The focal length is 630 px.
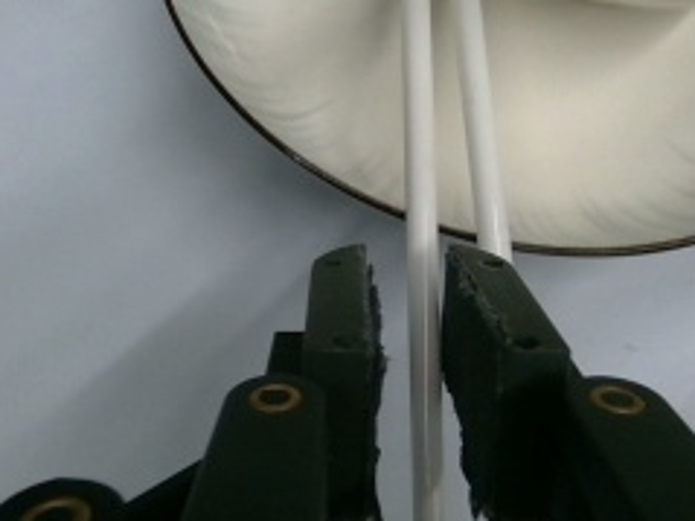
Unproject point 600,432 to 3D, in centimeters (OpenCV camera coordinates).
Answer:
(2.6, 1.7, 6.4)

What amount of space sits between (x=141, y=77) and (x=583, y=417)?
0.477 ft

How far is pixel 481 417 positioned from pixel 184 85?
12.6 centimetres

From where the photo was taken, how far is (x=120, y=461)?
0.453 ft

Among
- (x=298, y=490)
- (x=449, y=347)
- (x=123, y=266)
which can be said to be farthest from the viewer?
(x=123, y=266)

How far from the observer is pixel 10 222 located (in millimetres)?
155

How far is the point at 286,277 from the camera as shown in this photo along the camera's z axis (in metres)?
0.152

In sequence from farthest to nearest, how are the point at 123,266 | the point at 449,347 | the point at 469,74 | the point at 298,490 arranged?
the point at 123,266 > the point at 469,74 > the point at 449,347 > the point at 298,490

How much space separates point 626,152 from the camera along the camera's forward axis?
6.16 inches

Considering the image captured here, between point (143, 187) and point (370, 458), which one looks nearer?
point (370, 458)

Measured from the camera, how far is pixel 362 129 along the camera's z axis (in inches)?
6.18

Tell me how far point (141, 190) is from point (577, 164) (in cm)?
10.9

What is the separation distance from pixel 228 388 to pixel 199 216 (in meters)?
0.043

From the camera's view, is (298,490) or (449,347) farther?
(449,347)

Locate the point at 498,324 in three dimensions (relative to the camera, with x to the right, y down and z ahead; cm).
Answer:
(1.9, 0.8, 7.8)

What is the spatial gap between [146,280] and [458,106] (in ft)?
0.288

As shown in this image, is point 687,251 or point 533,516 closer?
point 533,516

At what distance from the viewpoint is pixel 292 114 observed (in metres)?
0.151

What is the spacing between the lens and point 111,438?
5.50 inches

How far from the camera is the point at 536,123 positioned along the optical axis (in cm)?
16.0

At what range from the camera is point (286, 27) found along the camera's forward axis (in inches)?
6.39

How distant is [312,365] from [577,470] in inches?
1.23

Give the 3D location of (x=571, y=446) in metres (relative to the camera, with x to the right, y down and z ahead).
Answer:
(0.024, 0.020, 0.068)
